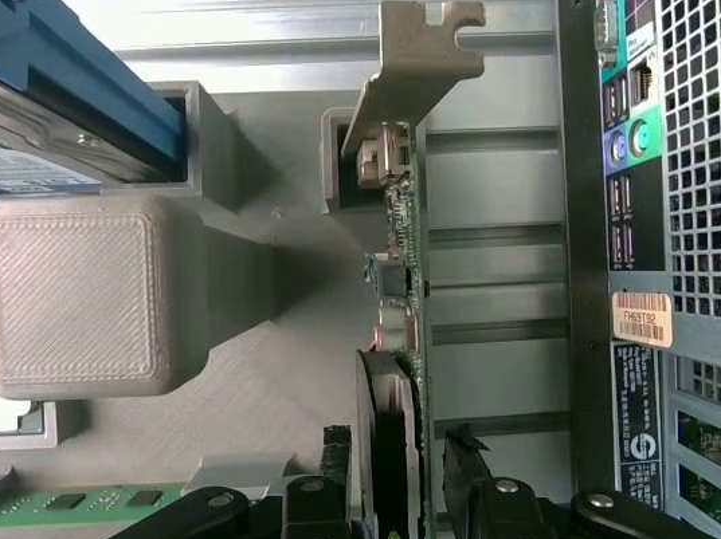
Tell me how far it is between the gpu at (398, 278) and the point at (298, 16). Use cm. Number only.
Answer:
13.5
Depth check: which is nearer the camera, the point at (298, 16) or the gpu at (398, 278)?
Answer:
gpu at (398, 278)
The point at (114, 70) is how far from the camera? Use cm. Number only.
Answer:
12.9
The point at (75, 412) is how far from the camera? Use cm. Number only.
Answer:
21.0
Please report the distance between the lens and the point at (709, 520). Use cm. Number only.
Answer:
17.5
